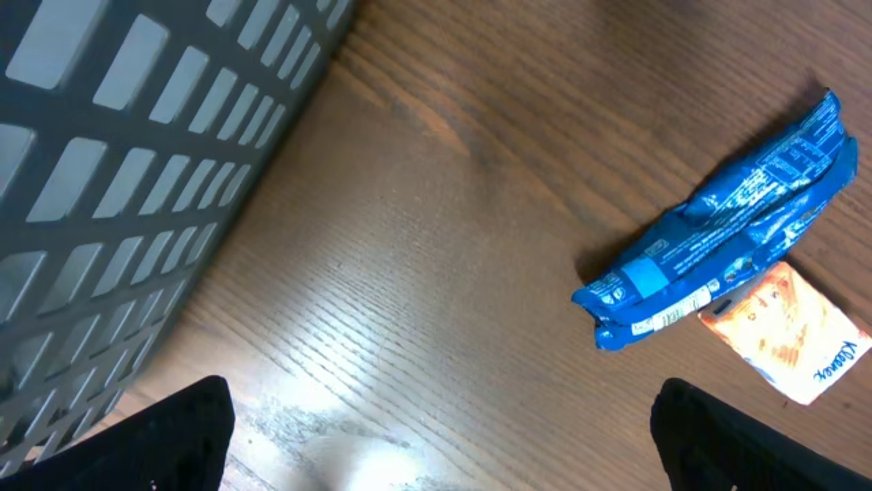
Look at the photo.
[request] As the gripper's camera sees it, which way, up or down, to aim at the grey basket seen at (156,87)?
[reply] up
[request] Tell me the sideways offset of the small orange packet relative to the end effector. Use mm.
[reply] right: 205 mm
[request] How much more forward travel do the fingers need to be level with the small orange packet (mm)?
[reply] approx. 133 mm
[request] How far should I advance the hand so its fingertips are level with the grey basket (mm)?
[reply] approx. 69 mm
